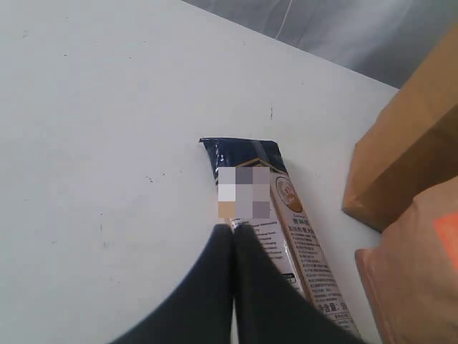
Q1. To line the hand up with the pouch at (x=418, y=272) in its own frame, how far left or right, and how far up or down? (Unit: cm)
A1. 15.3 cm to the right, 11.8 cm down

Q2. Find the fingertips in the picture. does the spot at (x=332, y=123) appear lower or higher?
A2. higher

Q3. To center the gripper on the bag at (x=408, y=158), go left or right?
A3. right

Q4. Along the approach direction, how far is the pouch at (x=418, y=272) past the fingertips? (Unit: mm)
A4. 137 mm

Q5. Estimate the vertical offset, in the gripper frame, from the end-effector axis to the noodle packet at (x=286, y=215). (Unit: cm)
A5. 9.8 cm down

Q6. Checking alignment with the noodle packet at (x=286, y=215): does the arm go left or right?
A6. right

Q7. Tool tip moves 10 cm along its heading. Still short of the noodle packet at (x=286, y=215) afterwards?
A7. yep

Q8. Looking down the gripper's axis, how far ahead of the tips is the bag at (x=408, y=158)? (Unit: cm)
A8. 21.8 cm

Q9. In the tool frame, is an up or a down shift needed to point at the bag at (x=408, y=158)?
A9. down

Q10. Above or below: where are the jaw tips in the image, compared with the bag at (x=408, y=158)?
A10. below

